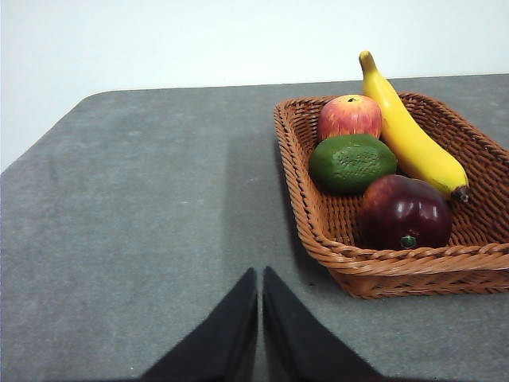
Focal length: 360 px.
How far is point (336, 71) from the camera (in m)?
0.70
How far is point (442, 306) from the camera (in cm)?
25.4
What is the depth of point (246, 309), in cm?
9.2
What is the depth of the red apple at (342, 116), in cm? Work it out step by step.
Physical span ≈ 6.5 cm
Endpoints: (318, 118), (381, 115)
Span in pixels = √((381 − 318)² + (118 − 115)²) = 63 px
Depth = focal length × physical span ÷ span in pixels = 360 × 6.5 ÷ 63 = 37.1 cm
